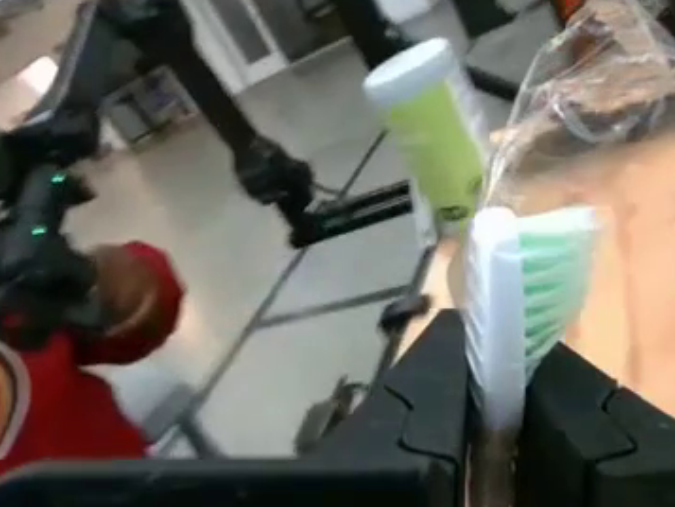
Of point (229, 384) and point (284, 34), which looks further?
point (284, 34)

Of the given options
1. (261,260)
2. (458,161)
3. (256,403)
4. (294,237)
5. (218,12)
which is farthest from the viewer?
(218,12)

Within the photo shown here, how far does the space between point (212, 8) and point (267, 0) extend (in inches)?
20.33

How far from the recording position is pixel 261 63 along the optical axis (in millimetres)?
5865

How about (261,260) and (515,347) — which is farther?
(261,260)

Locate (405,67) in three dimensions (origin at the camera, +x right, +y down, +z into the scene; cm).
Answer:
(7.4, -19.9, 63.9)

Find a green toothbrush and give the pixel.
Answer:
(522, 294)

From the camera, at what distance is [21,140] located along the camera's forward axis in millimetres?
584

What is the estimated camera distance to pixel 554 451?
6.5 centimetres

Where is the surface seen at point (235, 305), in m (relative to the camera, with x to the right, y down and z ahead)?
(-0.469, 0.243, 2.986)

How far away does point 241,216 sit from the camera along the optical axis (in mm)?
4035

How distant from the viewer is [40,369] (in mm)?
713

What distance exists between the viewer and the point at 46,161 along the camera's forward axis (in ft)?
1.96

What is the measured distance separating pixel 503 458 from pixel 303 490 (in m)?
0.06

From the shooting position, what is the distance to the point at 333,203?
0.95 metres

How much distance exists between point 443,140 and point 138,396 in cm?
60.2

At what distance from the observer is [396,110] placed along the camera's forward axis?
64.9 cm

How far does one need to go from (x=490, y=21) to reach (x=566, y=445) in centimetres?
458.3
